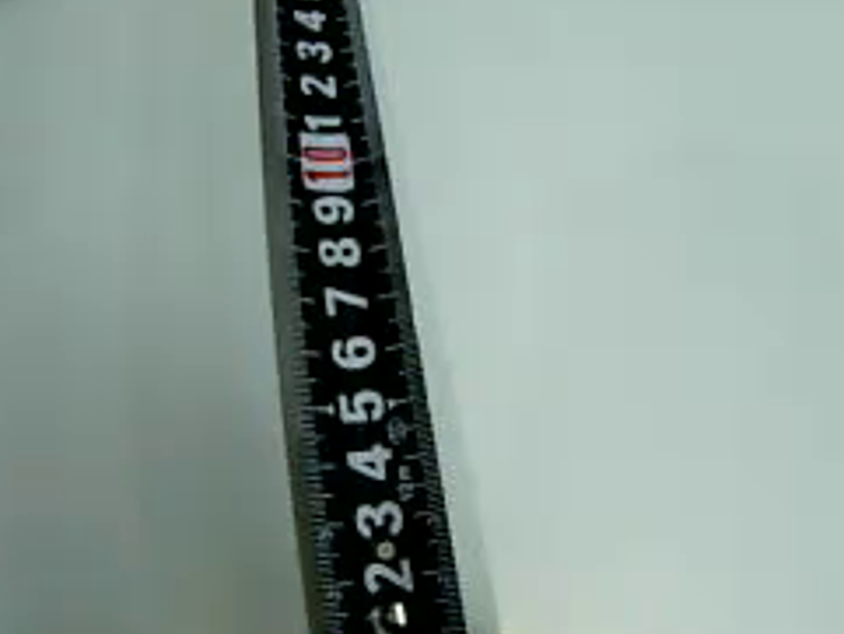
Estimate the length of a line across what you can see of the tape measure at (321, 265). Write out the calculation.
True size: about 2.2 cm
Edge pixels: (276, 273), (400, 252)
Apparent size = sqrt((400 - 276)^2 + (273 - 252)^2) = 126 px
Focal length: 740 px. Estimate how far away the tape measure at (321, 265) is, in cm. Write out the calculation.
Distance = focal length * true size / apparent size = 740 * 2.2 / 126 = 12.9 cm
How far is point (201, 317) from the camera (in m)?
0.151
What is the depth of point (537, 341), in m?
0.149
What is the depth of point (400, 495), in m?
0.116
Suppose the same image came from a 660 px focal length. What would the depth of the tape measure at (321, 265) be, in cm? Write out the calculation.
Distance = focal length * true size / apparent size = 660 * 2.2 / 126 = 11.5 cm
